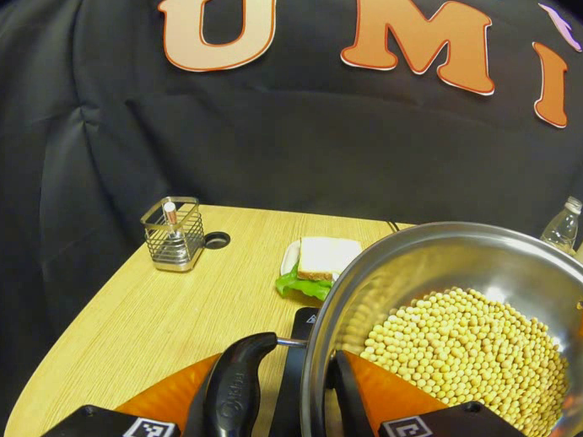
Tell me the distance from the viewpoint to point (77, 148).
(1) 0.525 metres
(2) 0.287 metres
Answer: 1
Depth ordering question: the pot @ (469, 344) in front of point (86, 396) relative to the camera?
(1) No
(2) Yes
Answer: 2
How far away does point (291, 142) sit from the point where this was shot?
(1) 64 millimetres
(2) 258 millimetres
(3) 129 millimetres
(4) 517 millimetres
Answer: 4
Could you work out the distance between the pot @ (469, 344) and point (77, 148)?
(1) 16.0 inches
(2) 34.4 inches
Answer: 2
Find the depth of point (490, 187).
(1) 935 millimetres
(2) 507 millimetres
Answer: 2
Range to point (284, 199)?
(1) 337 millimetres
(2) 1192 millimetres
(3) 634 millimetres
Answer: 3
